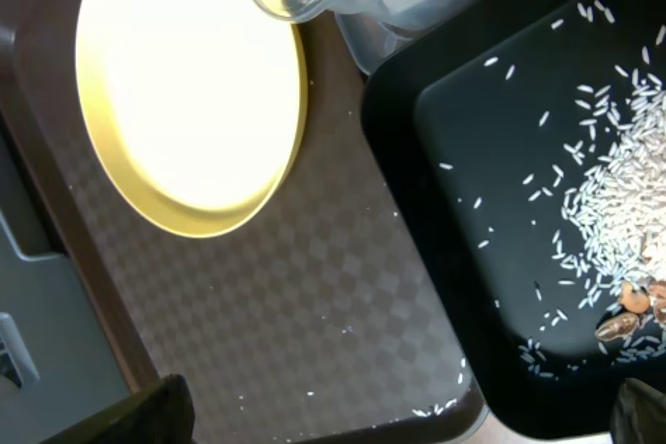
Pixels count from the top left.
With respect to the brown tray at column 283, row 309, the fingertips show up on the right side of the frame.
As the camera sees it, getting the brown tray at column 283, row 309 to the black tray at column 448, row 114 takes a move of 10.3 cm right, 10.9 cm up and 7.6 cm back.
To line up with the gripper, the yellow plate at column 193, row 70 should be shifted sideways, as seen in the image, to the right.
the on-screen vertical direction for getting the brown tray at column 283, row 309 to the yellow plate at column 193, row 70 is up
